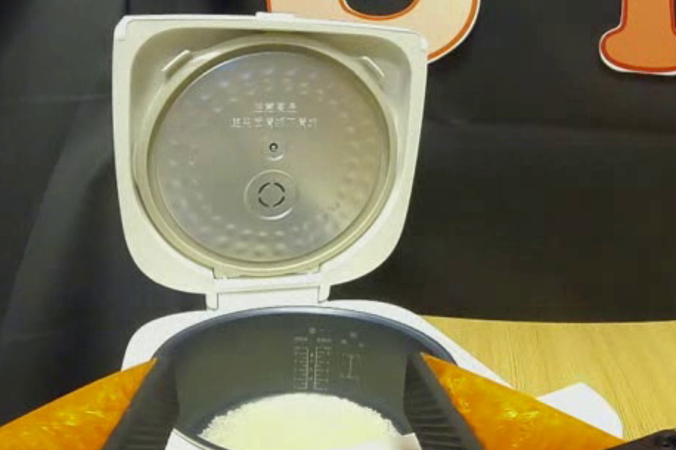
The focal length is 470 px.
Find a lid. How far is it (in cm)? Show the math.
Position in the image: (266, 104)
Edges: (115, 160), (415, 160)
Apparent span = 415 - 115 = 300 px
Physical span: about 22.8 cm
Depth = focal length * physical span / apparent span = 470 * 22.8 / 300 = 35.7 cm
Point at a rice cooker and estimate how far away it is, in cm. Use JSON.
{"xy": [214, 133], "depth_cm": 33.7}
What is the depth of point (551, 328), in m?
0.53
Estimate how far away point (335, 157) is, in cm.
36.1
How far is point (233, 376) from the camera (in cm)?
34.4
